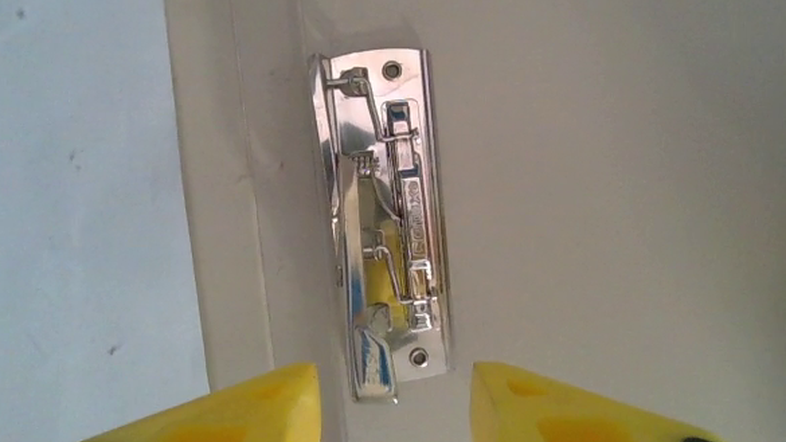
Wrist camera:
Going 5.9 inches along the direction the fingers point: short of the shiny metal clip still?

no

Estimate the straight-line distance from the gripper tips to the files. (in inches)

3.0 inches

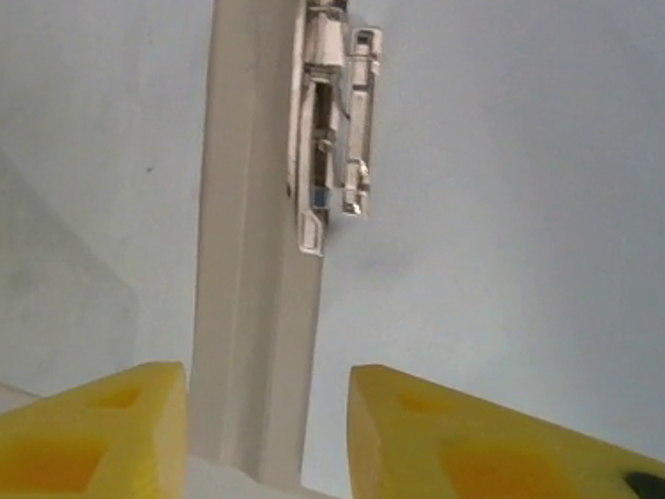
Going 3 inches along the direction the fingers point: short of the small metal clip at column 336, row 103 still?

yes

Estimate the straight-line distance from the gripper tips to the folder at column 262, row 165. (in inches)

7.4 inches

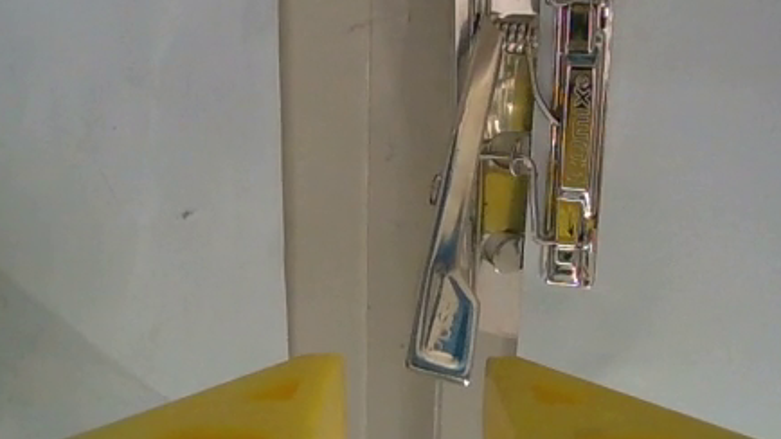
Going 5.5 inches along the direction the fingers point: short of the shiny metal clip at column 574, row 119 still?

no

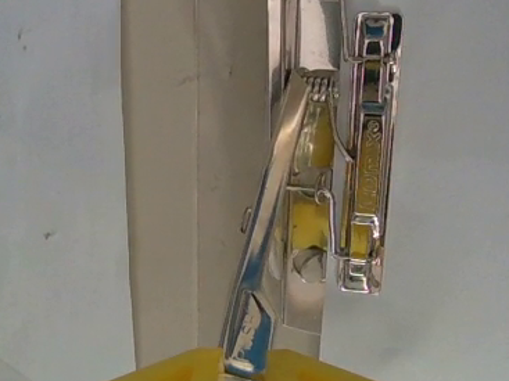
Going 1 inch along the direction the fingers point: short of the metal clip at column 346, row 153 still?

yes

